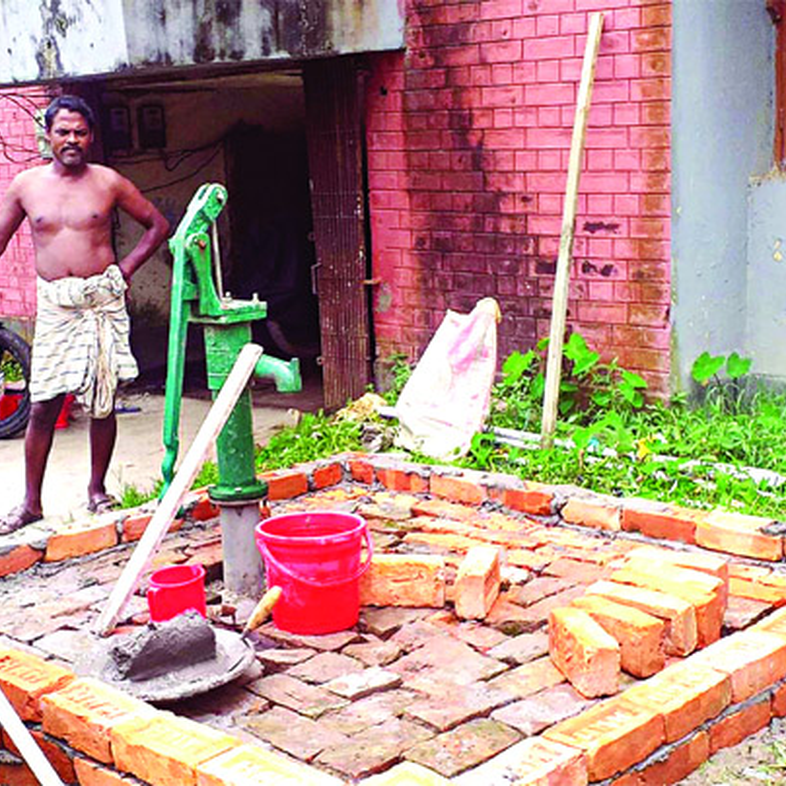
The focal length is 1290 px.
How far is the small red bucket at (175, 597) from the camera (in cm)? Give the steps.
Opposite edges: (145, 593), (206, 593)
Physical size ≈ 19.3 cm
Size in pixels = 206 - 145 = 61 px
Depth = focal length * physical size / size in pixels = 1290 * 19.3 / 61 = 408.1 cm
